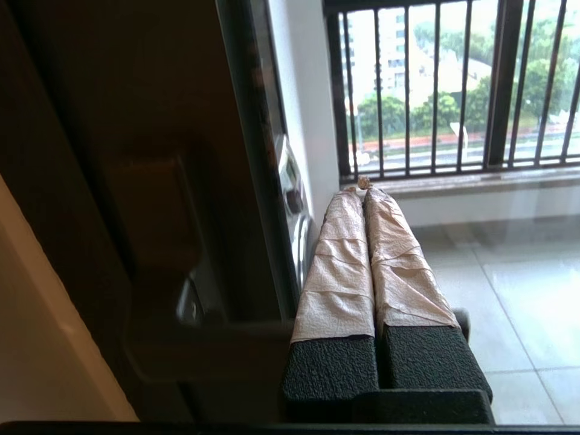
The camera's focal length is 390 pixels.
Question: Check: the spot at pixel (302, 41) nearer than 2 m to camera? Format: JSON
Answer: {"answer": true}

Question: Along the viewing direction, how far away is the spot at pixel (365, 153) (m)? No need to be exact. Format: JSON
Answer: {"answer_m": 1.7}

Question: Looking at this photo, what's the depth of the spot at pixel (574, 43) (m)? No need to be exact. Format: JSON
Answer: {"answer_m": 1.3}

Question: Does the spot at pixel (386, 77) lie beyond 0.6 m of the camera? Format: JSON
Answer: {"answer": true}

